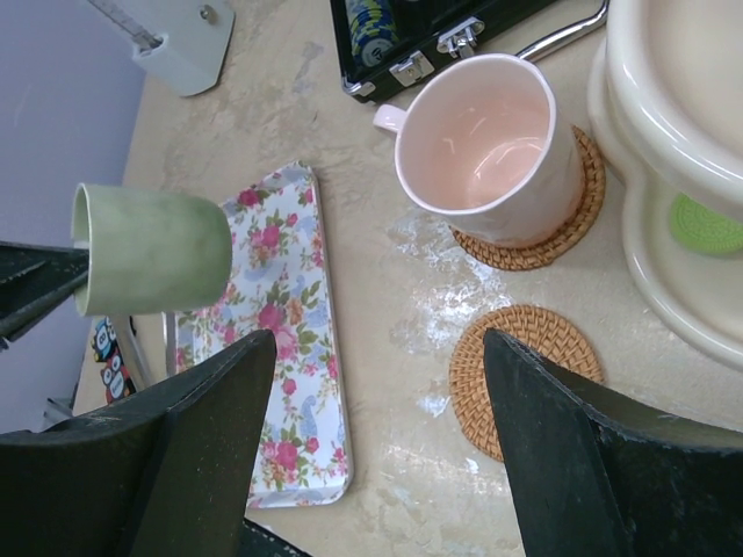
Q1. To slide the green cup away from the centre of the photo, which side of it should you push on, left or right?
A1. right

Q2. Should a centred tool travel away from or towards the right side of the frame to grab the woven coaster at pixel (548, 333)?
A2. towards

